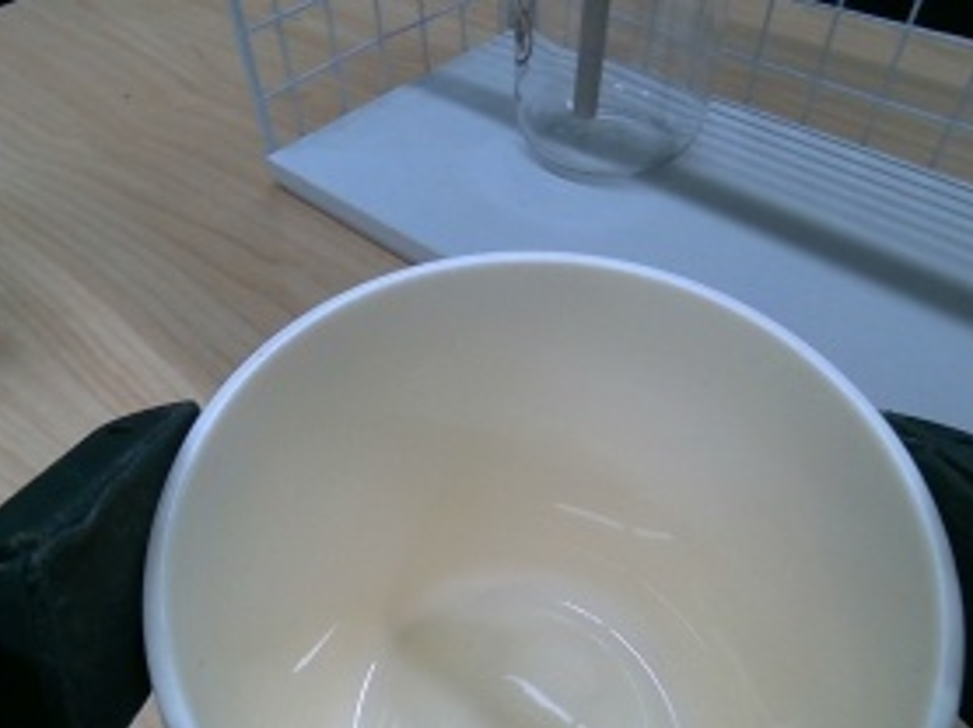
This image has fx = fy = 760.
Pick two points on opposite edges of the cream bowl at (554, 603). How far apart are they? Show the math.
True size ≈ 8.0 cm
Edge pixels: (152, 547), (946, 547)
Apparent size = 946 − 152 = 794 px
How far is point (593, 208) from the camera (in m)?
0.27
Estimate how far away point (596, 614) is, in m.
0.13
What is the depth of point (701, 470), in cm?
10.7
